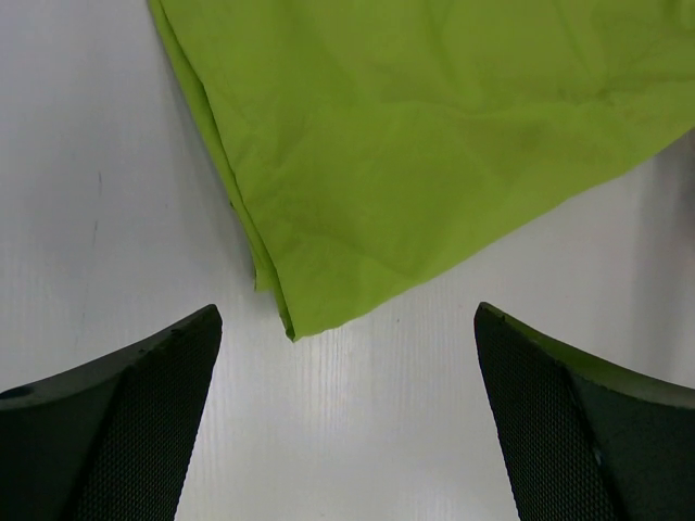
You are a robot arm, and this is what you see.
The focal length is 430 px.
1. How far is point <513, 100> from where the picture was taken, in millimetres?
296 mm
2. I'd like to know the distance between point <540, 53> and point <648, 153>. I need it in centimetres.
12.9 cm
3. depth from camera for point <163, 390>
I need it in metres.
0.105 m
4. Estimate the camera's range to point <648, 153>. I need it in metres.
0.339 m
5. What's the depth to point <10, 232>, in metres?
0.205 m
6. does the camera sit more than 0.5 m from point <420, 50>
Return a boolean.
False
